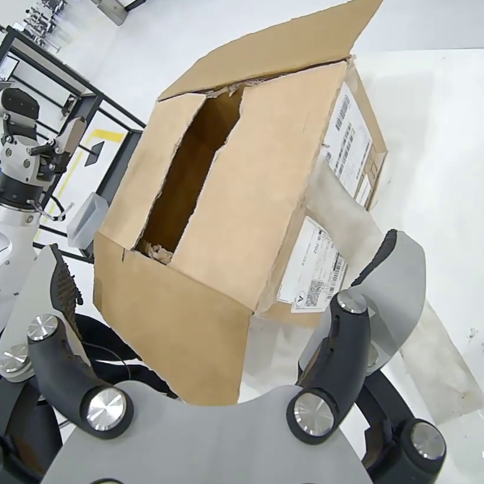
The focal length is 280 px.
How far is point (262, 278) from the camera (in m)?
0.22
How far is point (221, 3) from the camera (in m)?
2.29
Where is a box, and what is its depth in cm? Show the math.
Position in the image: (205, 241)
Opposite edges: (164, 379), (332, 8)
Span in the image = sqrt((332 - 164)^2 + (379 - 8)^2) = 407 px
Real span: about 43.3 cm
Distance from the camera = focal length * real span / span in the image = 280 * 43.3 / 407 = 29.8 cm
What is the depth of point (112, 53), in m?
3.84
